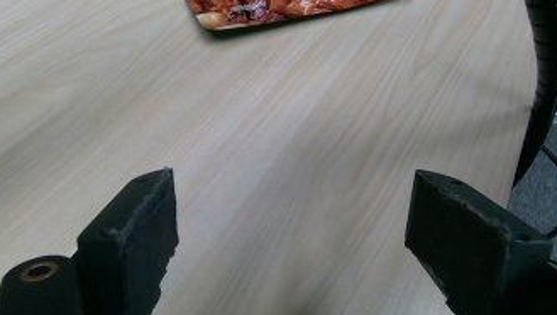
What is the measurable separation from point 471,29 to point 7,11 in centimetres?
32.7

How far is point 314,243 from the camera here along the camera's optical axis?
0.516ft

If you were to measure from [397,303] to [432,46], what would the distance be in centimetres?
17.5

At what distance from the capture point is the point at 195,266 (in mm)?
148

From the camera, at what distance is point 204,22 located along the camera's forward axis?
24.0 cm

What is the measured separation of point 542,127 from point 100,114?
249mm

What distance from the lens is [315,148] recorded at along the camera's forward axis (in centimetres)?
18.9

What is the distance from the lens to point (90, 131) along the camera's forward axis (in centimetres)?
18.9

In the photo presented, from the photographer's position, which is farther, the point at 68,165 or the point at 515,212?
the point at 515,212

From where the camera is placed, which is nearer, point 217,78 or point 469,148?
point 469,148

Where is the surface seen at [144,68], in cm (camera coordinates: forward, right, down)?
(22.1, -8.2, -5.4)

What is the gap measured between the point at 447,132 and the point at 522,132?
4.1cm

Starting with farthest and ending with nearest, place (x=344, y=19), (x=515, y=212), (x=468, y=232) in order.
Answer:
(x=515, y=212)
(x=344, y=19)
(x=468, y=232)

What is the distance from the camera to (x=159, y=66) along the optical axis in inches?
8.76

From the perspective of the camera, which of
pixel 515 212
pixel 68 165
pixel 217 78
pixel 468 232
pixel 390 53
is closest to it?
pixel 468 232

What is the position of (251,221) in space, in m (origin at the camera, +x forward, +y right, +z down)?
(0.162, -0.012, 0.028)

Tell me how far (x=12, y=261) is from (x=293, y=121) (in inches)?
5.73

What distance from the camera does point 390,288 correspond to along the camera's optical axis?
0.147 metres

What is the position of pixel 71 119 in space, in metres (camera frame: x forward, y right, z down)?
(0.194, -0.113, -0.021)

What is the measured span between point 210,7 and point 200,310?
19.9 cm

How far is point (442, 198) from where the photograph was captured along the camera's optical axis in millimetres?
89

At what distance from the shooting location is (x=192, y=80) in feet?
0.711

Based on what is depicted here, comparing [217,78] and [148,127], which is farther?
[217,78]
